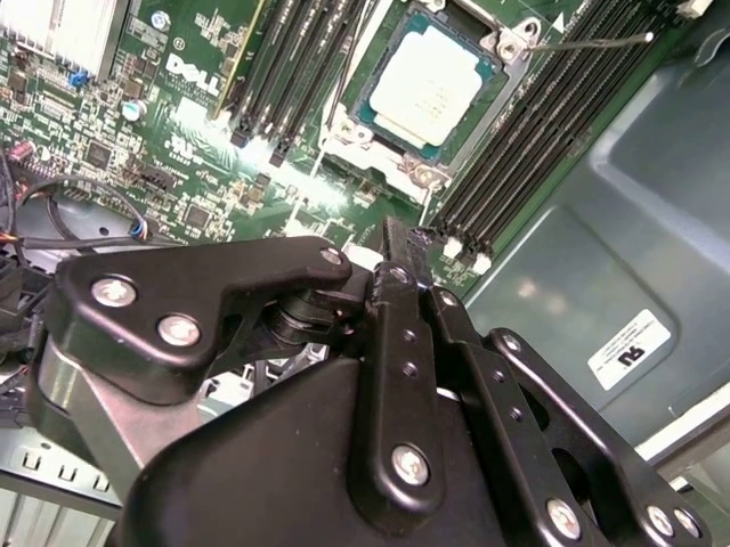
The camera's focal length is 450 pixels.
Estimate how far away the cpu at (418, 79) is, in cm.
21.3
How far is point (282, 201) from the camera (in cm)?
25.1
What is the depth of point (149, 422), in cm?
6.5
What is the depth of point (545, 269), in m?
0.227
